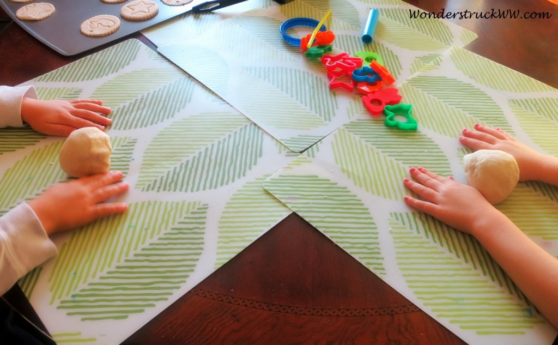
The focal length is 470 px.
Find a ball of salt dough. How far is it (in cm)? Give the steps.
Position in the image: (491, 174)
Endpoints: (465, 155), (513, 189)
Size in the image = √((513 - 465)² + (189 - 155)²) = 59 px
Real size ≈ 7.5 cm
Distance = focal length × real size / size in the image = 470 × 7.5 / 59 = 59.7 cm
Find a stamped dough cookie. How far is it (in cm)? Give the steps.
Position in the image: (99, 25)
Endpoints: (79, 29), (119, 22)
Size in the image = √((119 - 79)² + (29 - 22)²) = 41 px
Real size ≈ 7.2 cm
Distance = focal length × real size / size in the image = 470 × 7.2 / 41 = 82.5 cm
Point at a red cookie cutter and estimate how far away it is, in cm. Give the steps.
Position in the image: (381, 100)
Endpoints: (364, 106), (398, 94)
Size in the image = √((398 - 364)² + (106 - 94)²) = 36 px
Real size ≈ 5.6 cm
Distance = focal length × real size / size in the image = 470 × 5.6 / 36 = 73.1 cm
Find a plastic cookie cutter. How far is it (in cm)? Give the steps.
Position in the image: (298, 23)
Endpoints: (280, 32), (319, 22)
Size in the image = √((319 - 280)² + (32 - 22)²) = 40 px
Real size ≈ 7.5 cm
Distance = focal length × real size / size in the image = 470 × 7.5 / 40 = 88.1 cm
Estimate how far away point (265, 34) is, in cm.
86.0
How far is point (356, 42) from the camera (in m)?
0.853
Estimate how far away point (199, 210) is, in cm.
59.4
